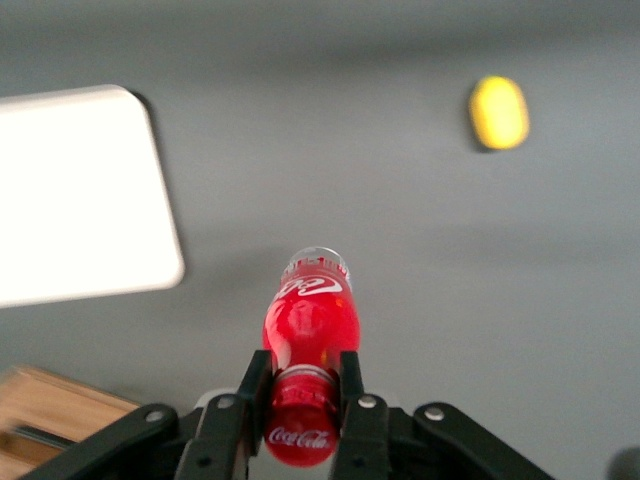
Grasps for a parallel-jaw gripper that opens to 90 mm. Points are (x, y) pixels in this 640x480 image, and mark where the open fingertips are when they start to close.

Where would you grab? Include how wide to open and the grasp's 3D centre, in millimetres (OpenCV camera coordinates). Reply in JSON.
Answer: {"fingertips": [[461, 125], [524, 102]], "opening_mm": 79, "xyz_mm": [205, -154, 465]}

